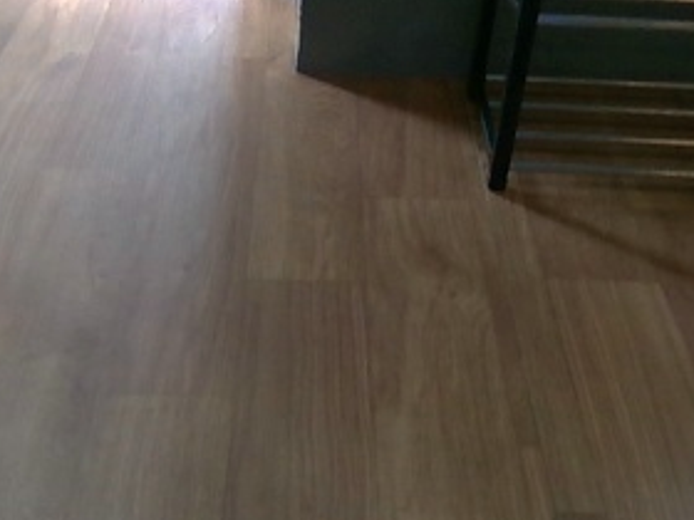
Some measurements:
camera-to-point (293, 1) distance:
1.26 meters.
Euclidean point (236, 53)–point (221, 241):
0.36 meters.
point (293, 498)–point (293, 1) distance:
0.77 meters.
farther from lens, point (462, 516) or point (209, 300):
Point (209, 300).
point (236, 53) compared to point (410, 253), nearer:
Point (410, 253).
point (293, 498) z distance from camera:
0.67 meters.
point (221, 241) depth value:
0.87 meters.
